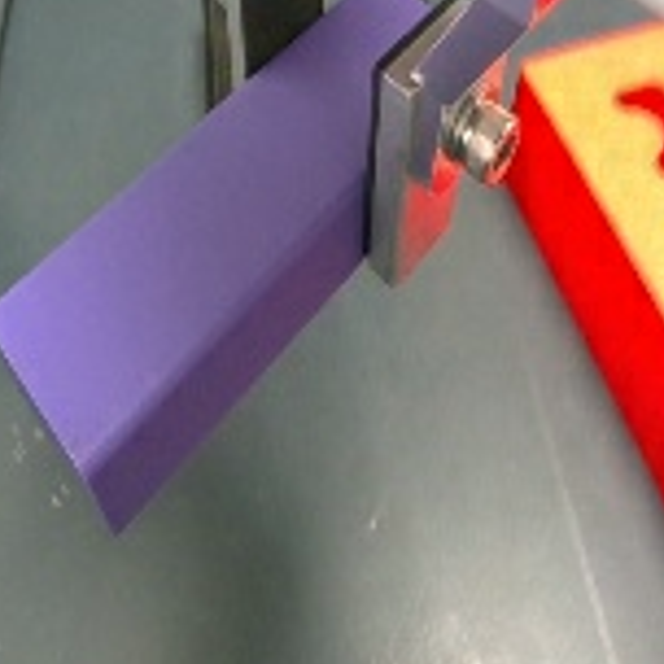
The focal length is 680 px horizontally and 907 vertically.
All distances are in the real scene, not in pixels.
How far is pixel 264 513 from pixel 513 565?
3.72 inches

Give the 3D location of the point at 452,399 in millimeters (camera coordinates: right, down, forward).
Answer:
(50, 21, 289)

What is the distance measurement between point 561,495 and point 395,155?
0.190m

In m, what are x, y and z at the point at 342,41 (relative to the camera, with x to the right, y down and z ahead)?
(0.002, -0.044, 0.138)

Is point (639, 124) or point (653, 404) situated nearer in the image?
point (653, 404)

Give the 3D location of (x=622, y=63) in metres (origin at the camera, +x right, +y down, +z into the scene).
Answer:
(0.132, -0.092, 0.311)

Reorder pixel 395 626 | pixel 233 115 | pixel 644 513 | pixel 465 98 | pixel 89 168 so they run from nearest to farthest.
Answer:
pixel 465 98 < pixel 233 115 < pixel 395 626 < pixel 644 513 < pixel 89 168

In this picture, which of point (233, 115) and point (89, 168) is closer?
point (233, 115)

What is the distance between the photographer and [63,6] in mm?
405

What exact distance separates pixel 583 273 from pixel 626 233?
0.031m

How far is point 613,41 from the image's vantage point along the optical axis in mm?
318

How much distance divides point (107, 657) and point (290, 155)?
0.174 metres

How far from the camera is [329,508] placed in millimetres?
266

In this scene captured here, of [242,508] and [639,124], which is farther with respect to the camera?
[639,124]

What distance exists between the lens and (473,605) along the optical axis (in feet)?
0.823

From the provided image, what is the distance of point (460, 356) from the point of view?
29.9 cm

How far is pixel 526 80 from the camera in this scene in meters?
0.308

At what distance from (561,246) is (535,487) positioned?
0.085m

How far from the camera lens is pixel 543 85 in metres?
0.303

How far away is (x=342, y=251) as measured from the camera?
0.431 ft

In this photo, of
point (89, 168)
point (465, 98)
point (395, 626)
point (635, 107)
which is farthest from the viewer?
point (89, 168)

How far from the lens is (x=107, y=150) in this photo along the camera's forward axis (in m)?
0.350
